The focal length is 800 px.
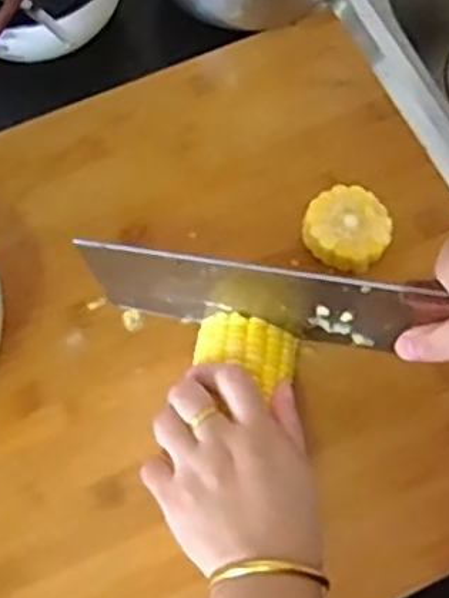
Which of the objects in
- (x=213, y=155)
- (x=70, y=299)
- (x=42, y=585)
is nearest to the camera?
(x=42, y=585)

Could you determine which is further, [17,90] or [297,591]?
[17,90]

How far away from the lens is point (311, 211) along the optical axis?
0.52 metres

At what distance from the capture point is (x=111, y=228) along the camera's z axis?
533mm

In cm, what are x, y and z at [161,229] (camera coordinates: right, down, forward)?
(-4.2, -4.6, 53.0)

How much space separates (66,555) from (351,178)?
1.009 feet

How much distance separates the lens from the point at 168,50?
2.132 ft

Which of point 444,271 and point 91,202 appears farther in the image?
point 91,202

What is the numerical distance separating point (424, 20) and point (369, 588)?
532 mm

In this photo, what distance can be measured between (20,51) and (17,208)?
0.11 metres

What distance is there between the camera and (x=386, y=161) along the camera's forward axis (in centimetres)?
55.7

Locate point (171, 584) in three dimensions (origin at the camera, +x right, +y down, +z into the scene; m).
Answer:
(-0.030, 0.163, 0.459)

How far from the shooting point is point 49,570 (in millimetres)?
457

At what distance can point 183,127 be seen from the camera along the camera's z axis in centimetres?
57.0

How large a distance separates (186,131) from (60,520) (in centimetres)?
27.8

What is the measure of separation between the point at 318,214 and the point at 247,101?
0.392ft

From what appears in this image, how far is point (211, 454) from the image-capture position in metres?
0.41

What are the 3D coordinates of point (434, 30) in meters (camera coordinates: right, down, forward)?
(0.197, -0.253, 0.759)

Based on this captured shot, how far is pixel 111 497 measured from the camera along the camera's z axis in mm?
471

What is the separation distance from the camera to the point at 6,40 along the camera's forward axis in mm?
540

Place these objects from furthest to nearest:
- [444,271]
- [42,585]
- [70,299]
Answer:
[70,299], [42,585], [444,271]

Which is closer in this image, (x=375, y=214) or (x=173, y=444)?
(x=173, y=444)

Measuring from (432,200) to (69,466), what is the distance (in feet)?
0.97
